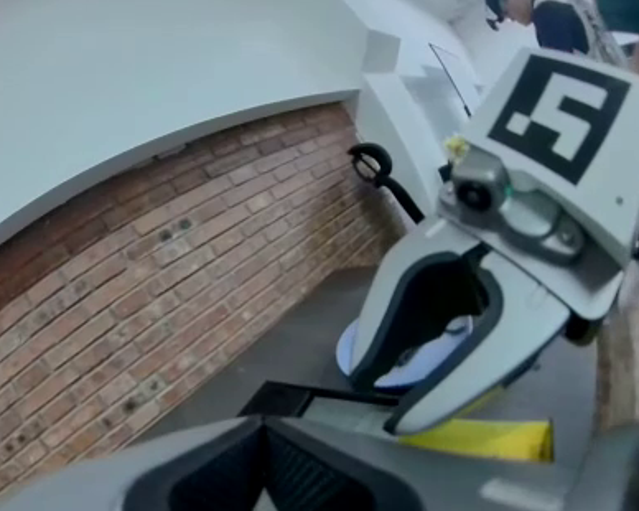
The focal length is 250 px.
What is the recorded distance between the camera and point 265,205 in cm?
90.0

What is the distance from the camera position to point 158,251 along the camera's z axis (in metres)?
0.63

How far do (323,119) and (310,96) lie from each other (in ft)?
0.77

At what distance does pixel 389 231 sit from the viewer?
4.531 ft

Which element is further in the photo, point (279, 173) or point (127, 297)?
point (279, 173)

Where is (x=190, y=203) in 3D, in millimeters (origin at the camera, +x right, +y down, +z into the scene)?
(-400, -178, 715)

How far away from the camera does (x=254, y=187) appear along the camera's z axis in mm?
881

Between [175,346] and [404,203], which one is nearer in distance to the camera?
[175,346]

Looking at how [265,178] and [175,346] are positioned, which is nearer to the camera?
[175,346]

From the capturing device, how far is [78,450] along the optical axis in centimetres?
34.8

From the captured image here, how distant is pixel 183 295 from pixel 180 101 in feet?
1.95

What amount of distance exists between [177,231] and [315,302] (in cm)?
51.0

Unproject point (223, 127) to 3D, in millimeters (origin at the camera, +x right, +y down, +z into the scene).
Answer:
(-306, -450, 776)

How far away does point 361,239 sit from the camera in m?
1.21

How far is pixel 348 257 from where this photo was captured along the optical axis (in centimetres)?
113.4

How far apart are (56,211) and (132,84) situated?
1.416 feet

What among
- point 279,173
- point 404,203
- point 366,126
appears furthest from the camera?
point 366,126

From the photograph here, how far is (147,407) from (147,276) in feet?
1.32

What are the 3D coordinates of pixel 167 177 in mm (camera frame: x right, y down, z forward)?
(-462, -265, 677)

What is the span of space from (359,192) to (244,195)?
0.63 meters

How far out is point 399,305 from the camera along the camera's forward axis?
0.483 ft

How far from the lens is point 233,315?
29.38 inches

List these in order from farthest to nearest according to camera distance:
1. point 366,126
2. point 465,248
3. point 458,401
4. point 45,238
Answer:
point 366,126 > point 45,238 > point 465,248 > point 458,401
